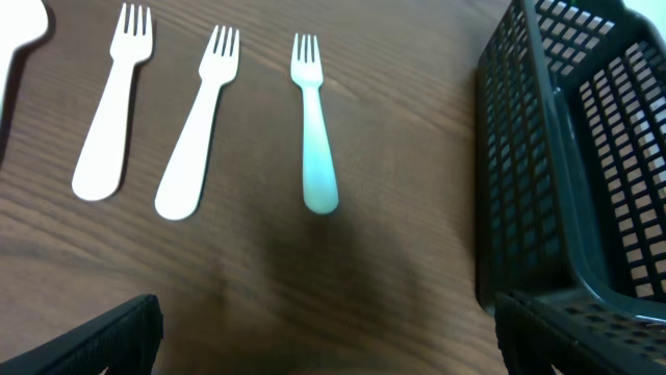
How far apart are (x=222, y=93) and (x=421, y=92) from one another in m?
0.171

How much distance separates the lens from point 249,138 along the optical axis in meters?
0.231

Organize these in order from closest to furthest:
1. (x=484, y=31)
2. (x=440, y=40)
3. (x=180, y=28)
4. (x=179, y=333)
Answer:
(x=179, y=333), (x=180, y=28), (x=440, y=40), (x=484, y=31)

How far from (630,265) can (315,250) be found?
0.212 metres

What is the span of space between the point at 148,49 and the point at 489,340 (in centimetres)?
30.3

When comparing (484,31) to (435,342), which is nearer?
(435,342)

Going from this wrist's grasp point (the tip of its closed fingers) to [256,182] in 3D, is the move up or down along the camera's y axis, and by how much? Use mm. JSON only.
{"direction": "up", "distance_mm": 37}

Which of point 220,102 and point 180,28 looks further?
point 180,28

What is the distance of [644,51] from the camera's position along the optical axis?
0.277m

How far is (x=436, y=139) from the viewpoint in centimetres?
27.6

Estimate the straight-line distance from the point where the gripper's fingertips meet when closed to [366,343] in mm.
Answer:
101

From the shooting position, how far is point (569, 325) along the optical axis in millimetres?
69

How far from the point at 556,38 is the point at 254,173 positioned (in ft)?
1.008

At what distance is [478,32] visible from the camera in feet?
1.263

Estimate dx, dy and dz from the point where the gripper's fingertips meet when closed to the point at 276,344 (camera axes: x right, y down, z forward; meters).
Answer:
(-0.029, 0.045, 0.075)

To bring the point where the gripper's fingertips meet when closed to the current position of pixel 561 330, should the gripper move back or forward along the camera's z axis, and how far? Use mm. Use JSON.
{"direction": "back", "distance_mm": 26}

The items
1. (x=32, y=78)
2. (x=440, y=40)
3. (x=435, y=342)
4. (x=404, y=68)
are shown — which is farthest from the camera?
(x=440, y=40)

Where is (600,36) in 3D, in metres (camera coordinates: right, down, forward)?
(0.242, -0.138, 0.304)

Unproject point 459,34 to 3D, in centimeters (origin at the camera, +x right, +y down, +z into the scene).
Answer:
(13.8, -17.0, 37.2)

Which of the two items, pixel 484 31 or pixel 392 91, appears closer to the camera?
pixel 392 91

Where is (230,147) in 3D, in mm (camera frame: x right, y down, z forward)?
(-69, -27, 223)

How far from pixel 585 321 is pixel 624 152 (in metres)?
0.182

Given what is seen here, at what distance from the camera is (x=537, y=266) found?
15.8cm

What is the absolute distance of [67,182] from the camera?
18.6 cm

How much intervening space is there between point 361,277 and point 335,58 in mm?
194

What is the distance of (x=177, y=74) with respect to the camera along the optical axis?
244 millimetres

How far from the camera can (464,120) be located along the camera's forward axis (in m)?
0.297
